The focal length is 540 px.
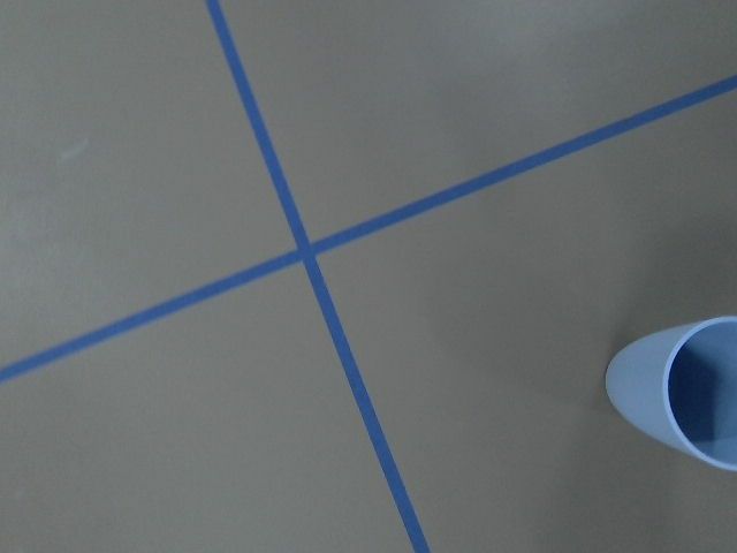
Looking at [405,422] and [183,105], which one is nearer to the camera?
[405,422]

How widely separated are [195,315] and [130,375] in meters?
0.06

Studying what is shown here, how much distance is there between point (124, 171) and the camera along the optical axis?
1.364ft

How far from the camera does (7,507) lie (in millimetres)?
382

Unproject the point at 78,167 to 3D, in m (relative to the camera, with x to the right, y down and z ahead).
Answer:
(-0.226, -0.087, 0.417)

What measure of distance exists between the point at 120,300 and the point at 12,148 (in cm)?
15.4

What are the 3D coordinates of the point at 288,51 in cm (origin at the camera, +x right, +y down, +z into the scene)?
(-6.4, -18.2, 42.7)

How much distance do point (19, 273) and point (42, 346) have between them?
5.9cm

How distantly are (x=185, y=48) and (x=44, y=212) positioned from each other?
17.0 cm

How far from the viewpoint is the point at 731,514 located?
1.215 feet

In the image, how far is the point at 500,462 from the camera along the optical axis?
0.38 meters

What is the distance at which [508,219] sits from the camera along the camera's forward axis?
40.4 centimetres

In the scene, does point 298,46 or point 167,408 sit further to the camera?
point 298,46

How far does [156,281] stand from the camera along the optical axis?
0.40m

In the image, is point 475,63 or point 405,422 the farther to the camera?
point 475,63

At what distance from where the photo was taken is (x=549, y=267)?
398 millimetres

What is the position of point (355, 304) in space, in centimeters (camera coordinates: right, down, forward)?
(-1.0, 1.9, 39.7)

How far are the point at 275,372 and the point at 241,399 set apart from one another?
0.03 m

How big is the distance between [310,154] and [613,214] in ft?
0.77

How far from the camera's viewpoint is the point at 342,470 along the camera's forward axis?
381 mm

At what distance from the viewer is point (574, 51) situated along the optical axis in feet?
1.38
